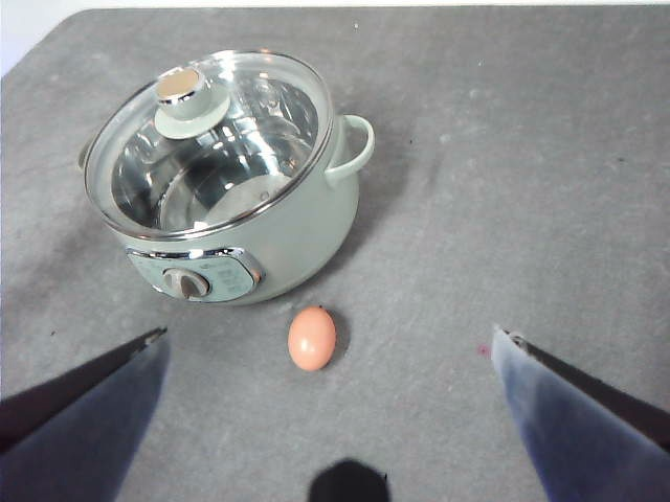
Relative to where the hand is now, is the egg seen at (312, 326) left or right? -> left
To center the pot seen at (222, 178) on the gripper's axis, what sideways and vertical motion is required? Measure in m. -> left: 0.136 / down: 0.046
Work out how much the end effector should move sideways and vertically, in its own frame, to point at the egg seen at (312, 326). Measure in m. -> left: 0.026 / down: 0.141
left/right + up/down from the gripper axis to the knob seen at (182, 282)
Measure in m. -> left: 0.134 / down: 0.097
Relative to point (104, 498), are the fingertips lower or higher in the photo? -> higher
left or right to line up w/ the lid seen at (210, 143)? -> left
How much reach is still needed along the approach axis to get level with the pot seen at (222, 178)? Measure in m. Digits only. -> 0.414
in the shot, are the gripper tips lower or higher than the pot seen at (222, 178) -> lower
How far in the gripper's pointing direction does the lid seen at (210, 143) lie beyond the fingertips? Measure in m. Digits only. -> 0.400
